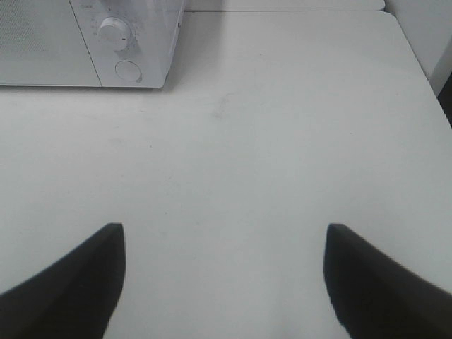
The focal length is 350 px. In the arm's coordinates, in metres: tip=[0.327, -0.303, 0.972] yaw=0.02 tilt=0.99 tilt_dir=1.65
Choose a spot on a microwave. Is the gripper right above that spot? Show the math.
Microwave: pixel (58, 42)
Going straight down, the gripper lands: below the image
Gap right in the image: about -0.227 m
Gap up in the image: about 0.352 m
Image right, in the arm's axes = (cos(yaw), sin(yaw)) = (cos(0.02), sin(0.02)) = (1.000, 0.020)
Image up, in the arm's axes = (-sin(yaw), cos(yaw)) = (-0.020, 1.000)
Move = gap right * image right + gap up * image up = -0.227 * (1.000, 0.020) + 0.352 * (-0.020, 1.000) = (-0.234, 0.347) m
New position = tip + move = (0.327, -0.303) + (-0.234, 0.347) = (0.093, 0.044) m
Length of the move = sqrt((-0.234)^2 + 0.347^2) = 0.419 m
Lined up (within 0.02 m)? 0.419 >= 0.02, so no
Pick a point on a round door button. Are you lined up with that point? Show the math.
Round door button: pixel (115, 32)
Going straight down, the gripper lands: below the image
Gap right in the image: about -0.140 m
Gap up in the image: about 0.331 m
Image right, in the arm's axes = (cos(yaw), sin(yaw)) = (cos(0.02), sin(0.02)) = (1.000, 0.020)
Image up, in the arm's axes = (-sin(yaw), cos(yaw)) = (-0.020, 1.000)
Move = gap right * image right + gap up * image up = -0.140 * (1.000, 0.020) + 0.331 * (-0.020, 1.000) = (-0.147, 0.328) m
New position = tip + move = (0.327, -0.303) + (-0.147, 0.328) = (0.180, 0.025) m
Length of the move = sqrt((-0.147)^2 + 0.328^2) = 0.359 m
Lined up (within 0.02 m)? 0.359 >= 0.02, so no
